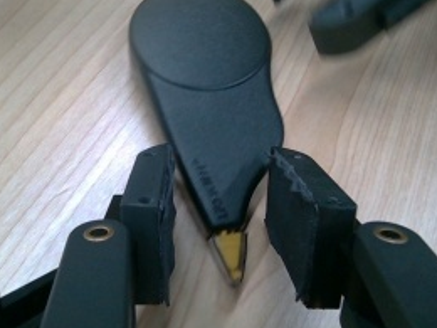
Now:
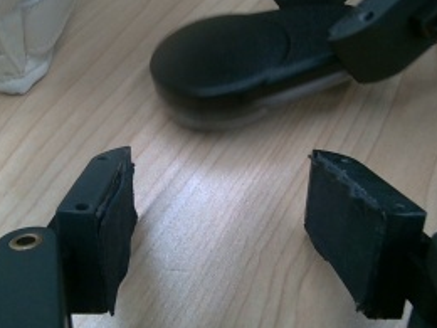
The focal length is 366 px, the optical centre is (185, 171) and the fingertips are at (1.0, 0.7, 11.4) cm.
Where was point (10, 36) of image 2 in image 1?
out of view
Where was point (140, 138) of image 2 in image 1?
[67, 93]
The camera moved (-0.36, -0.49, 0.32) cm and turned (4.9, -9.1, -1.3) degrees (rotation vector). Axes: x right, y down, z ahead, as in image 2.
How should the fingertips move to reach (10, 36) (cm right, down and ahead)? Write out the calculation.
Same point in image 1: out of view, so can't triangulate
Depth by eye ≈ 12.0 cm
Right of the camera = (x - centre x) · depth / focal length = (10 - 185) · 12.0 / 366 = -5.7 cm
Down from the camera = (y - centre y) · depth / focal length = (36 - 171) · 12.0 / 366 = -4.4 cm
Offset = (right, down, depth) - fingertips = (-5.7, -4.4, 12.0) - (1.0, 0.7, 11.4) = (-6.7, -5.1, 0.6) cm
Between the fingers? no
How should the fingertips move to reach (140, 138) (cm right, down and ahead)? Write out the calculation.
Same point in image 1: (67, 93)
Lens distortion: small
With the camera's turn undone = (67, 93) rotated by (-4.9, 9.1, 1.3) degrees = (131, 126)
Parallax in y = 126 - 138 = -12 px
Pixels from centre = 126 - 171 = -45 px
Depth = (focal length · move down - pixels from centre · move ahead) / parallax = (366 · (-0.49) - (-45) · 0.32) / (-12) = (-179.34 - (-14.4)) / (-12) = -164.94 / (-12) = 13.7 cm
Right of the camera = (x - centre x) · depth / focal length = (140 - 185) · 13.7 / 366 = -1.7 cm
Down from the camera = (y - centre y) · depth / focal length = (138 - 171) · 13.7 / 366 = -1.2 cm
Offset = (right, down, depth) - fingertips = (-1.7, -1.2, 13.7) - (1.0, 0.7, 11.4) = (-2.7, -1.9, 2.3) cm
Between the fingers? no
